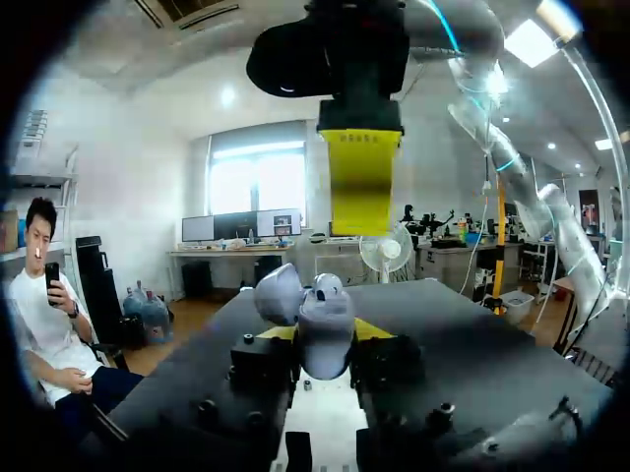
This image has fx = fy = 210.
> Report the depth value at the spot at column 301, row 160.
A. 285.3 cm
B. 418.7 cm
A.
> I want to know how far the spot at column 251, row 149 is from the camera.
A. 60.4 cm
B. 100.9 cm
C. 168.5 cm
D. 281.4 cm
D.
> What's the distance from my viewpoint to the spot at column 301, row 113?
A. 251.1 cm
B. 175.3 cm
A.
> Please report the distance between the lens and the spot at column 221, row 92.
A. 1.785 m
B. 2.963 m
A.
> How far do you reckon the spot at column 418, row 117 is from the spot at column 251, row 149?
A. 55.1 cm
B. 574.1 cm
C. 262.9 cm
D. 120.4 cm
C.
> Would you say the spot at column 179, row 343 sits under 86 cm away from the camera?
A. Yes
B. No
B.
